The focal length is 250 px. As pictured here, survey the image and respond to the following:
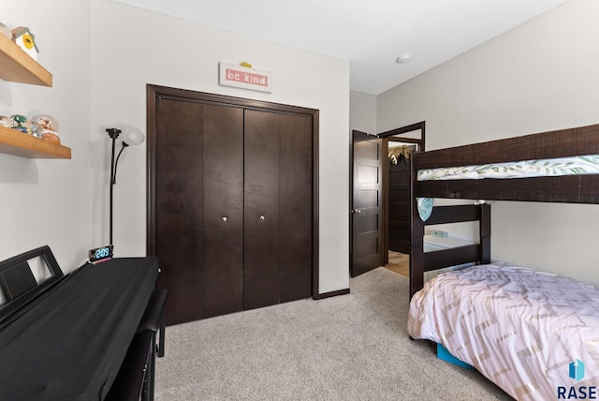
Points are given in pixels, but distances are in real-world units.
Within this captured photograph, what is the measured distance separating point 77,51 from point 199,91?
81cm

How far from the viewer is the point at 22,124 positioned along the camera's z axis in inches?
40.0

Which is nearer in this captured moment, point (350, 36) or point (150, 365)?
point (150, 365)

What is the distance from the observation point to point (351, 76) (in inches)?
127

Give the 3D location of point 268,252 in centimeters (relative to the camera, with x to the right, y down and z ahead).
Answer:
(-32, 53, 250)

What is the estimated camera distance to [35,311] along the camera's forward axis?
0.95 meters

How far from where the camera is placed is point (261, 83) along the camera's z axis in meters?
2.39

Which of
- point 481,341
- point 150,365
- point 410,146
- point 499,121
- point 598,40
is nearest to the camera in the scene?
point 150,365

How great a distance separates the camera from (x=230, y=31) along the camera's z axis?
7.48 ft

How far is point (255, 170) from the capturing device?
94.9 inches

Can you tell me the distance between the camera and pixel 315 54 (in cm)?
265

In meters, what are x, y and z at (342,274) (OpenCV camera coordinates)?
(0.49, 0.85, 2.82)

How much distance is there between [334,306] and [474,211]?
164cm

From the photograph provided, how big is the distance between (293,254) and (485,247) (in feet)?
6.24

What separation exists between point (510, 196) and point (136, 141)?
2396mm

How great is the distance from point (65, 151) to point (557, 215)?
11.2 ft

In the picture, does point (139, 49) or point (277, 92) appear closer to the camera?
point (139, 49)

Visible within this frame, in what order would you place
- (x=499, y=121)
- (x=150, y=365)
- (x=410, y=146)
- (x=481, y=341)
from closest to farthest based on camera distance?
1. (x=150, y=365)
2. (x=481, y=341)
3. (x=499, y=121)
4. (x=410, y=146)

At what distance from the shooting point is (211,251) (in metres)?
2.27

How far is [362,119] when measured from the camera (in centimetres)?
374

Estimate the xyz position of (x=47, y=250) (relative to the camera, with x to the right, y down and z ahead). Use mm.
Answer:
(-1361, 270, 1325)

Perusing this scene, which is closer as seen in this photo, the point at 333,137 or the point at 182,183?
the point at 182,183

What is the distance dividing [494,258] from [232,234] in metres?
2.60
